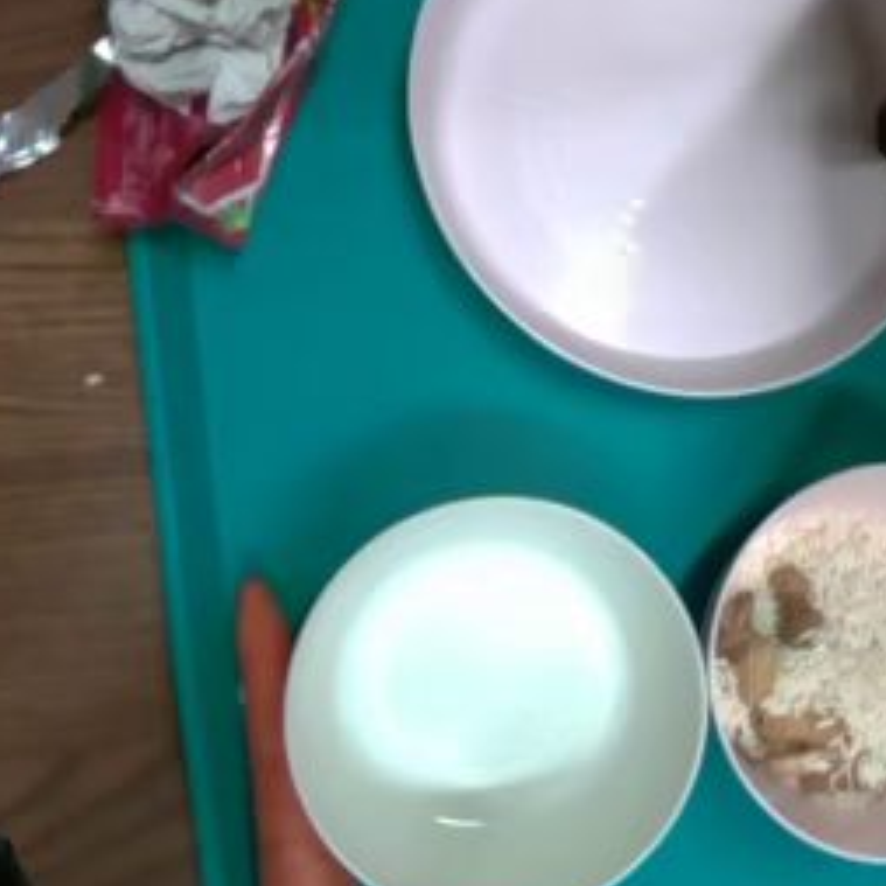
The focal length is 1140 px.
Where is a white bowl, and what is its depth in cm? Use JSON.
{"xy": [495, 705], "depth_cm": 36.2}
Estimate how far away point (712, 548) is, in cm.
38.2
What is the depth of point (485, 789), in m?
0.36
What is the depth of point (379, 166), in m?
0.37
